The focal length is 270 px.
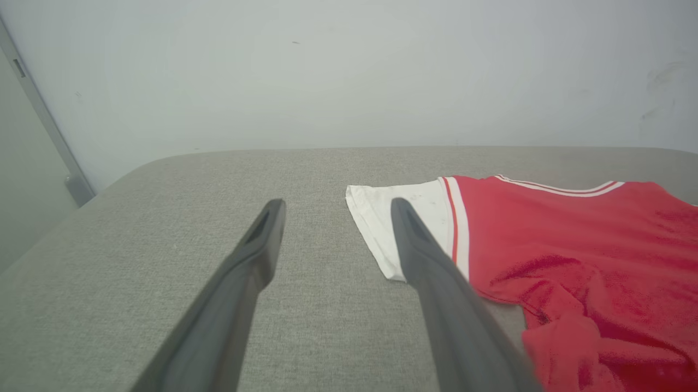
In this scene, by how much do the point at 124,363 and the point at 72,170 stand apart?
759 millimetres

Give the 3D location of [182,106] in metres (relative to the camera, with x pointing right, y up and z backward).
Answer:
(-0.377, 0.204, -0.587)

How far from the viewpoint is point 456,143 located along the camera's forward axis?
646mm

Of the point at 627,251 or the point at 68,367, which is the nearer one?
the point at 68,367

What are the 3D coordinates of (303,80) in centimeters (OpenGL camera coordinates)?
(-9.6, 24.7, -56.2)

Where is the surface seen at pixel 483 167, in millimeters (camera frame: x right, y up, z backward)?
(195, 42, -385)

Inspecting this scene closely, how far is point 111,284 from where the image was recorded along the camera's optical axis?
0.748 ft

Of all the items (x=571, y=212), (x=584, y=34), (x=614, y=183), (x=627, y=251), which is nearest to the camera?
(x=627, y=251)

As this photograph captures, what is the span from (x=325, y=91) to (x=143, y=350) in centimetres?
52.6

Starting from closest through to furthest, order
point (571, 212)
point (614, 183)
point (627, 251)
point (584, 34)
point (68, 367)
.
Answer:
point (68, 367), point (627, 251), point (571, 212), point (614, 183), point (584, 34)

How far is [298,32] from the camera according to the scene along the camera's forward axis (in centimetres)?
51.2

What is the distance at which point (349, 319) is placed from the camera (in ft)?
0.66

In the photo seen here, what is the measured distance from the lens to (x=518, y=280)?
0.22 metres

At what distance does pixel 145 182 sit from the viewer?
0.38 m

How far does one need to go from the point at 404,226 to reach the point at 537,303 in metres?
0.19

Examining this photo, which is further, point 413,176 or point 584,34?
point 584,34

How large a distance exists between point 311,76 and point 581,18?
564 millimetres

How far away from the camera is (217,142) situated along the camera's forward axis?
638 mm

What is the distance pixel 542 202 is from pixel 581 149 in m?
0.26

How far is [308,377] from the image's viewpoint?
0.17m

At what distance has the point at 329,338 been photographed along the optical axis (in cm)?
19.1

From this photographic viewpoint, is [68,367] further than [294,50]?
No

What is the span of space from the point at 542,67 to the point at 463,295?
27.33 inches
